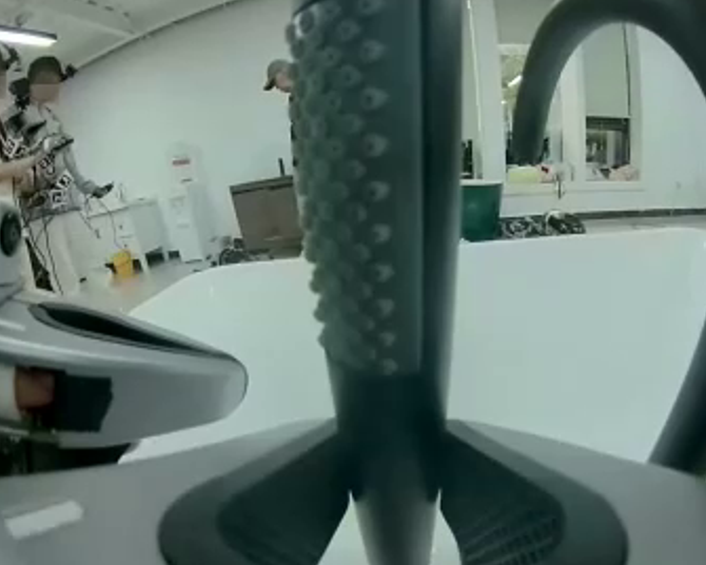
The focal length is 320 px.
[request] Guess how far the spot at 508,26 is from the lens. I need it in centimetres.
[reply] 231 centimeters.
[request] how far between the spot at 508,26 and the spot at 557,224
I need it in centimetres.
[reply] 203 centimeters.
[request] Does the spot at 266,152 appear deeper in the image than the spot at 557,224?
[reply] Yes.
